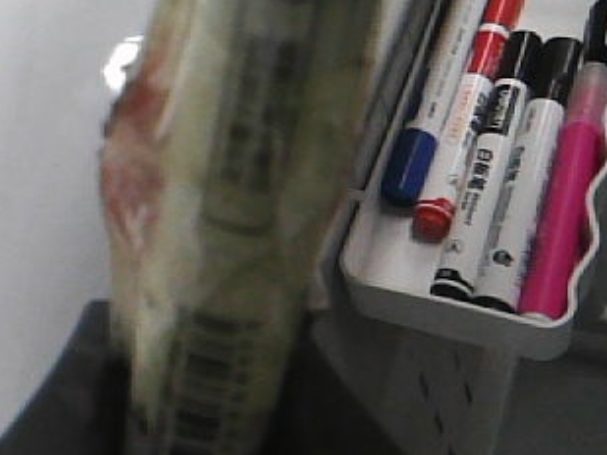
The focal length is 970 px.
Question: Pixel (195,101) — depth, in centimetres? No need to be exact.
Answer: 7

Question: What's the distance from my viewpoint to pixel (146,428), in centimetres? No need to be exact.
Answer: 9

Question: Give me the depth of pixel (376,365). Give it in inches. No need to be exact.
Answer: 18

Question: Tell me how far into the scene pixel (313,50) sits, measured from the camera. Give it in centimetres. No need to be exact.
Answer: 7

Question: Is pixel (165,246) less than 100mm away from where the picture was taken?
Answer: Yes.

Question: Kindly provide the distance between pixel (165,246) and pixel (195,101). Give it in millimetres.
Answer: 13

